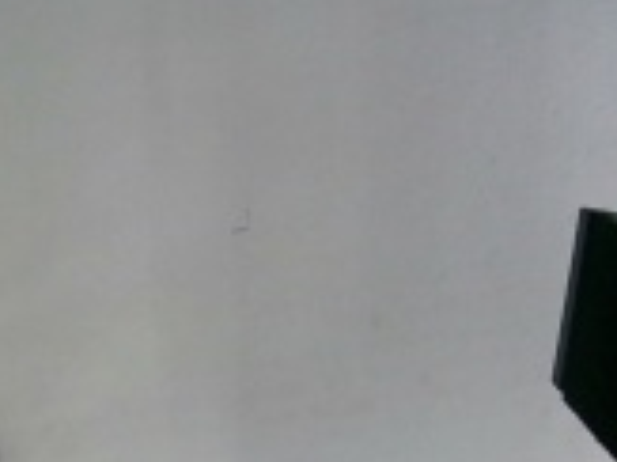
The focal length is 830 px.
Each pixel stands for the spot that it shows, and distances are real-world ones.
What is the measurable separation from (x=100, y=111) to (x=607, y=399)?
168 millimetres

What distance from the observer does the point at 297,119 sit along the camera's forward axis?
244mm

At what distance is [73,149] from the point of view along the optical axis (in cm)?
23.5

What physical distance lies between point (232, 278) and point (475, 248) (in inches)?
2.93

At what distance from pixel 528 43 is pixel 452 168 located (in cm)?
4.1

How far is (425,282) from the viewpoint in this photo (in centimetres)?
26.7

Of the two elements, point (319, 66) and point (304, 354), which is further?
point (304, 354)

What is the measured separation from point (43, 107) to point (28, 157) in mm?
16

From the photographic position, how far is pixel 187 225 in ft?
0.815

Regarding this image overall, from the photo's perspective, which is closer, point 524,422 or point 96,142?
point 96,142

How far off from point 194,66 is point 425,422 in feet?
0.454

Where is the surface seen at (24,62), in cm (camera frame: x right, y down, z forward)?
(-8.1, -4.9, 22.5)

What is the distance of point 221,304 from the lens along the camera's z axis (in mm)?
258

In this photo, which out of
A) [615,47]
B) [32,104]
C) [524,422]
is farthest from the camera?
[524,422]

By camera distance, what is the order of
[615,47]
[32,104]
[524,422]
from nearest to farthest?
[32,104]
[615,47]
[524,422]

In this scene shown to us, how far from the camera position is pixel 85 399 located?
0.260 metres

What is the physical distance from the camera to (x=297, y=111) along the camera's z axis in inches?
9.59

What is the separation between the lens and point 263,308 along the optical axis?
0.261 meters

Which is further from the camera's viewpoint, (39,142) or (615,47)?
(615,47)

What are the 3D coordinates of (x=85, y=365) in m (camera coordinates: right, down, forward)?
(-0.071, 0.043, 0.257)

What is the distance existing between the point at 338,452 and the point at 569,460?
77mm

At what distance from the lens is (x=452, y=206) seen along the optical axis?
0.855ft

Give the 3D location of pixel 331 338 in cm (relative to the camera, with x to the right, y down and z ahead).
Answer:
(0.6, 3.4, 26.8)
